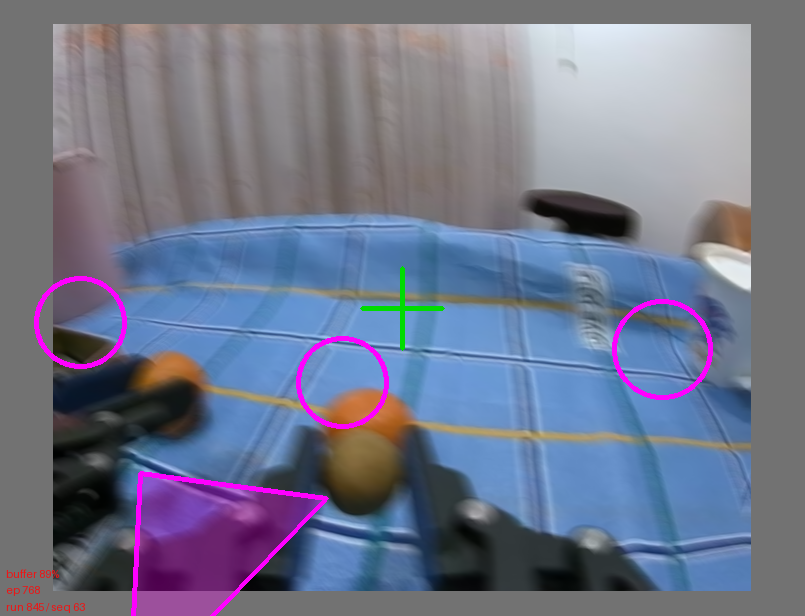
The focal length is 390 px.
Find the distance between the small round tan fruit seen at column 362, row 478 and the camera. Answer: ~10.1cm
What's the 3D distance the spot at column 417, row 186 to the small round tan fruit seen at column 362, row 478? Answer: ~172.8cm
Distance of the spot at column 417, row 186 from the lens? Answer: ~171.8cm
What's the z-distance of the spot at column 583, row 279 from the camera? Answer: ~33.2cm
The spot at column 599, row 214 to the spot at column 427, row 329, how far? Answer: ~179.0cm
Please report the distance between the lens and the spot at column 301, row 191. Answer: ~128.9cm
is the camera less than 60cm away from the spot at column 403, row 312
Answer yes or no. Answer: yes
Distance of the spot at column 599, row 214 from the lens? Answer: ~173.2cm
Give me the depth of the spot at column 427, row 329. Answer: ~32.2cm
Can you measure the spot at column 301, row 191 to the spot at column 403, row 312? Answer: ~109.0cm
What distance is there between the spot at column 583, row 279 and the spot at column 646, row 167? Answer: ~226.0cm
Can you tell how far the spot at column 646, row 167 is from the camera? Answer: ~192.5cm
